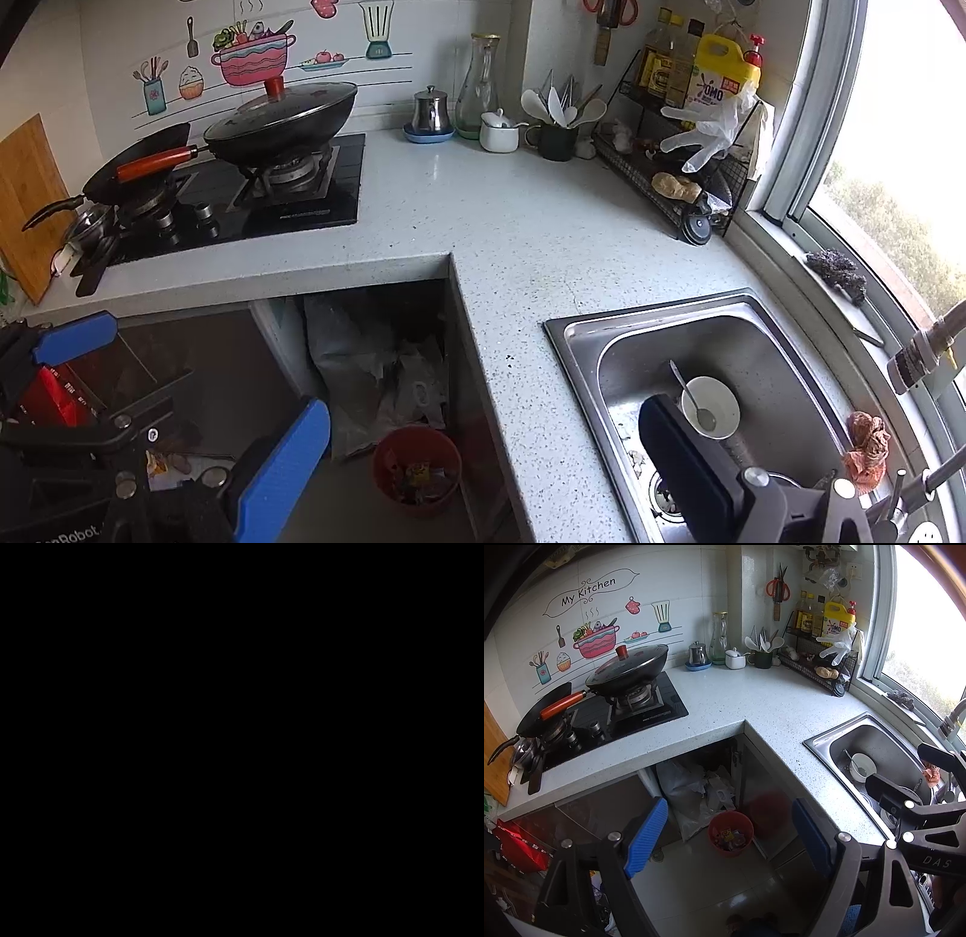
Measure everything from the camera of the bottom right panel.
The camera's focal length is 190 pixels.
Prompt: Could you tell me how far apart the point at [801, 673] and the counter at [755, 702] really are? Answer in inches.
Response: My estimate is 15.1 inches.

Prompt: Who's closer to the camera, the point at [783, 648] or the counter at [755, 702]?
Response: The counter at [755, 702] is closest.

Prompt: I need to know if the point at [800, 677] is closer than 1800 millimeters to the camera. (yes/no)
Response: yes

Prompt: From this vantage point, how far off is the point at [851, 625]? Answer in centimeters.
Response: Somewhere near 46.1 centimeters.

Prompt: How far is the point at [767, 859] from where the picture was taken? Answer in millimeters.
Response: Its depth is about 831 millimeters.

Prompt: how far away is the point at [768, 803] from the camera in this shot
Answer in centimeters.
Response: About 59.6 centimeters.

